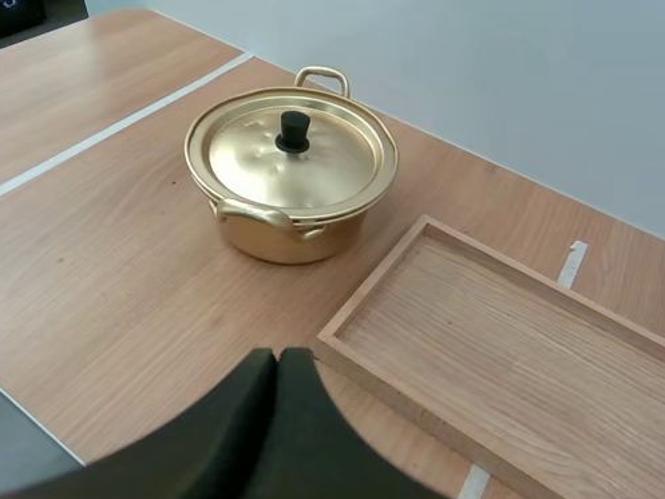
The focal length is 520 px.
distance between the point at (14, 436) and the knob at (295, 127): 27.4 cm
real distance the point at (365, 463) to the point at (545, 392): 33.3 cm
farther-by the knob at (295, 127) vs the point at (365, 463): 32.3 cm
